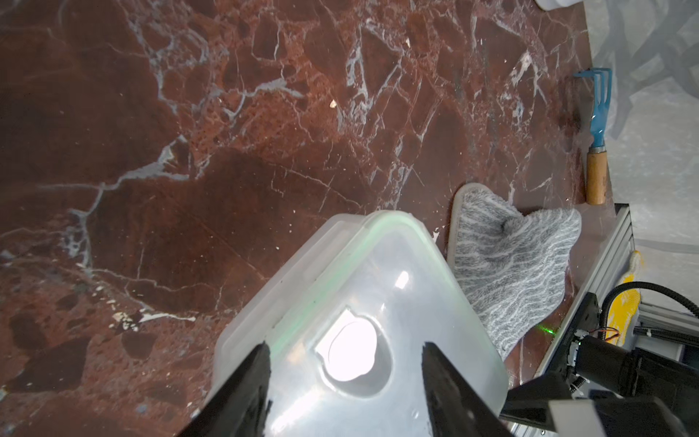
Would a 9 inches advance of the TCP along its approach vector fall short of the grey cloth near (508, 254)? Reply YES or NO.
NO
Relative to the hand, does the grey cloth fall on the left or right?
right
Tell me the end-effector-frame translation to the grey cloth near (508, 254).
right 7.1 inches; down 2.8 inches; forward 6.5 inches
